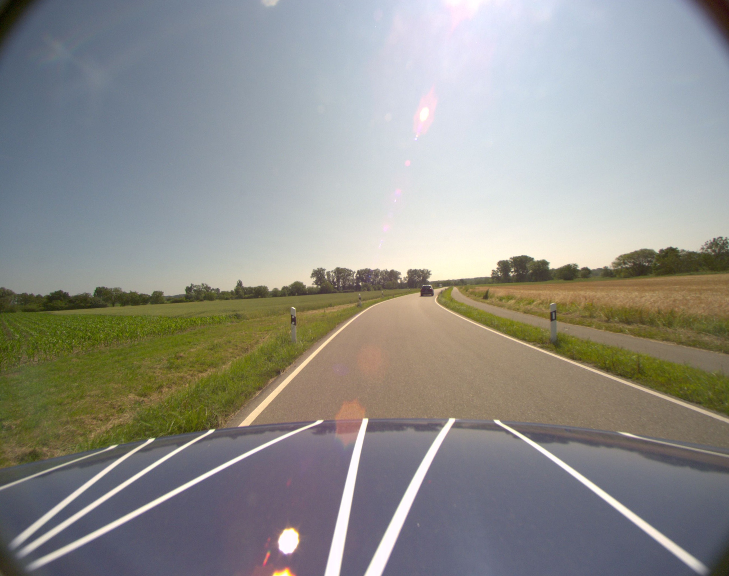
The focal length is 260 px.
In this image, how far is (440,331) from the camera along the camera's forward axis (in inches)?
375

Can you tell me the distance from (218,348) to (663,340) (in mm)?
15076

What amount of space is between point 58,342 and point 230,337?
8914 millimetres

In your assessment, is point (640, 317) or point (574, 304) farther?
point (574, 304)

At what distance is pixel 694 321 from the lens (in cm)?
799

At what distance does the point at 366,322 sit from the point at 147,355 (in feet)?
28.9

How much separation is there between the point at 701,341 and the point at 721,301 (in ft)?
23.9

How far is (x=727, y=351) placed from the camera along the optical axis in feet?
20.1

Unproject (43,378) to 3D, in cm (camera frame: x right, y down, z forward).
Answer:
(-969, 263, 770)

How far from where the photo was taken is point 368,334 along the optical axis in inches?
360

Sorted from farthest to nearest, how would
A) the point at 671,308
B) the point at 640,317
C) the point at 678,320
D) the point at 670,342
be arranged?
the point at 671,308
the point at 640,317
the point at 678,320
the point at 670,342

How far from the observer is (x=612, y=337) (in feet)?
28.3

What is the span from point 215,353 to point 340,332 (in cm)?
499

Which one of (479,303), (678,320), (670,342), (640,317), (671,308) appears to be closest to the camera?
(670,342)

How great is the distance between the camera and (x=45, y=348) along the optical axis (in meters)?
11.8

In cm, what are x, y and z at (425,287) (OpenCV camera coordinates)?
(859, -52, 3679)

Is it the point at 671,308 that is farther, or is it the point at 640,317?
the point at 671,308

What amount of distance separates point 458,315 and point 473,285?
146 ft

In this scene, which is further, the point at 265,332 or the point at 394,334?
the point at 265,332

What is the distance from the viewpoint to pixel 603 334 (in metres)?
9.06

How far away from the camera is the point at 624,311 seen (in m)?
9.42

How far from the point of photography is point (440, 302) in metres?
24.9

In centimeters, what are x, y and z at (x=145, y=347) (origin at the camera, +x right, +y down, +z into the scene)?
(-1001, 257, 1165)
